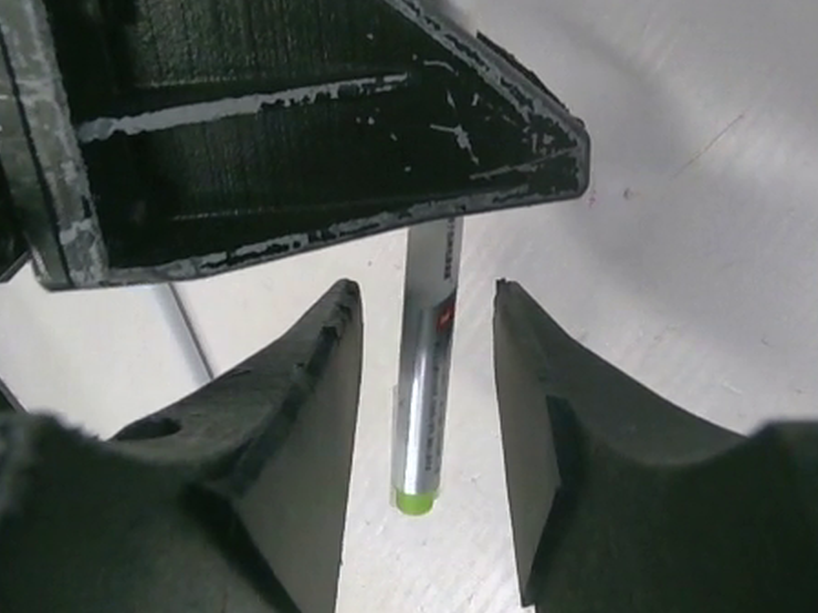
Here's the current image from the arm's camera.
- Of the small light green plastic cap seen at (415, 504) and the white pen seen at (435, 243), which do my fingertips lie closer to?
A) the small light green plastic cap
B) the white pen
- B)
